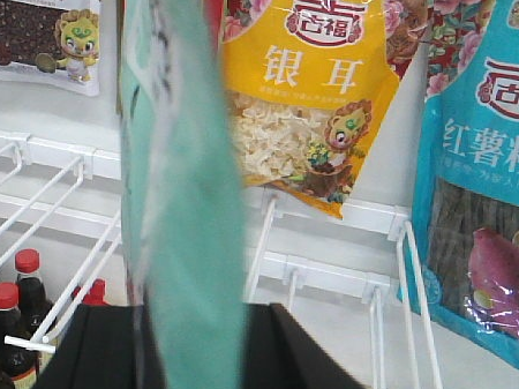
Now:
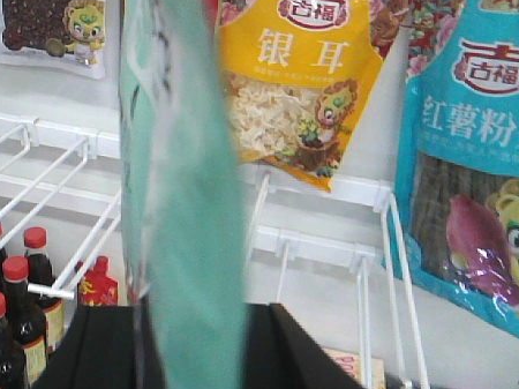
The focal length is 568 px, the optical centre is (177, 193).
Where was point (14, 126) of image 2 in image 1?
[5, 143]
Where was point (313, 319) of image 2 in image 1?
hidden
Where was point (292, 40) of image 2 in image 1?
[301, 58]
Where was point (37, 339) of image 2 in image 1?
[28, 370]
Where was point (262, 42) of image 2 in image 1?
[268, 59]
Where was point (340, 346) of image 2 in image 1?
hidden
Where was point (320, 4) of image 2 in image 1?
[331, 18]
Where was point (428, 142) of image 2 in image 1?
[449, 169]
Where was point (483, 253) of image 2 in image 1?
[509, 292]
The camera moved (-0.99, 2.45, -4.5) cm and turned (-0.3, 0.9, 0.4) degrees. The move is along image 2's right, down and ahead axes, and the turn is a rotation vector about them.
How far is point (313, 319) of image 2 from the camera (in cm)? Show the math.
Match in image 1: hidden, so can't triangulate
Depth by eye ≈ 83.2 cm
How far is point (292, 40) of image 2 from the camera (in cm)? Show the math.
Match in image 1: (301, 58)
Lens distortion: small
With the camera's turn undone = (301, 58) rotated by (0.3, -0.9, -0.4) degrees = (291, 54)
Shift in y = 54 − 40 = 14 px
Pixels from centre = 54 − 193 = -139 px
Depth = (focal length × move down − pixels from centre × move ahead) ÷ shift = (568 × 2.45 − (-139) × (-4.5)) ÷ 14 = (1391.6 − 625.5) ÷ 14 = 766.1 ÷ 14 = 54.7 cm
